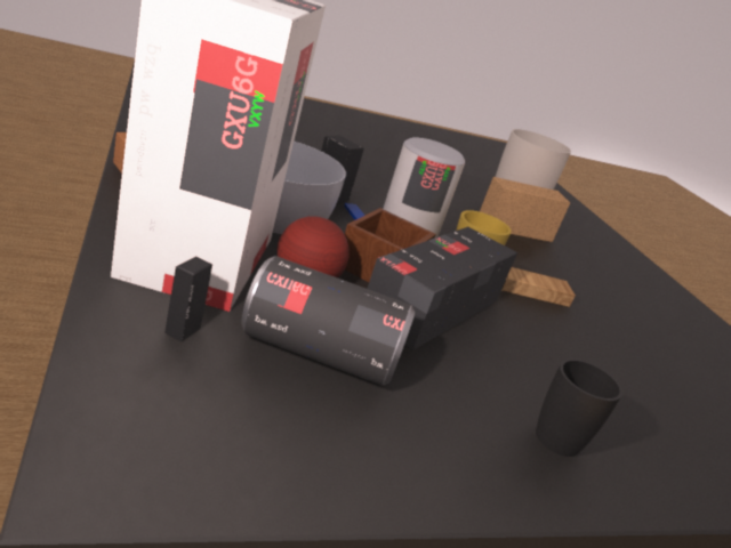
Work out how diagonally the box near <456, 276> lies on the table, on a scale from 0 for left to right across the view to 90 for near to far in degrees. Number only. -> 52
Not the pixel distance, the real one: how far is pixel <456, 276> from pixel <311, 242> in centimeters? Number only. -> 13.2
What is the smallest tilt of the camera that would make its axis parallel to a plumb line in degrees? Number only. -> 63
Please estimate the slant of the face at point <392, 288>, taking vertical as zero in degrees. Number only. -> 0
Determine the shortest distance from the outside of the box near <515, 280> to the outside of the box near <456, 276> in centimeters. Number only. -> 3.1
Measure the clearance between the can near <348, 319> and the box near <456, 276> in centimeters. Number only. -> 2.4
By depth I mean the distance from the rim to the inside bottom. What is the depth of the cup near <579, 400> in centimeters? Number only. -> 5.6
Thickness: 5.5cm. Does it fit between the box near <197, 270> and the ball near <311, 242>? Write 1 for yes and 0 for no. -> 1
